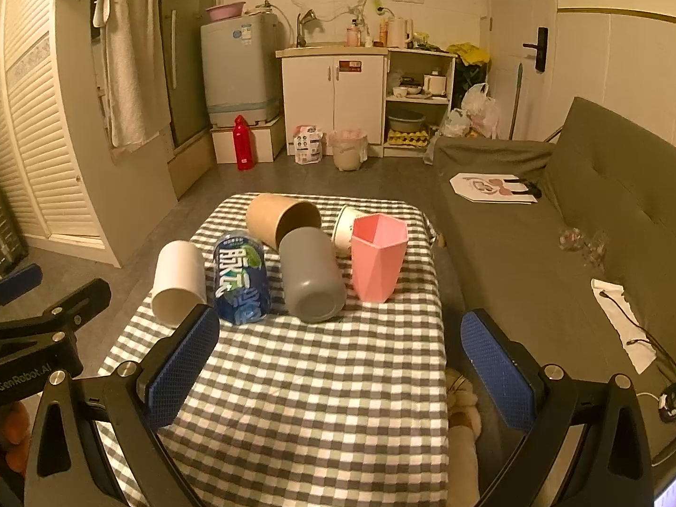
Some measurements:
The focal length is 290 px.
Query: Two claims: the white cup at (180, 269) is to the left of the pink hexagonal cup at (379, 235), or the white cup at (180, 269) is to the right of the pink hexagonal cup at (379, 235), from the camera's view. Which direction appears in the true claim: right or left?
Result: Left
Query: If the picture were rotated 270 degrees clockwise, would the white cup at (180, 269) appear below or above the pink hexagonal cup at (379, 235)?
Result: Below
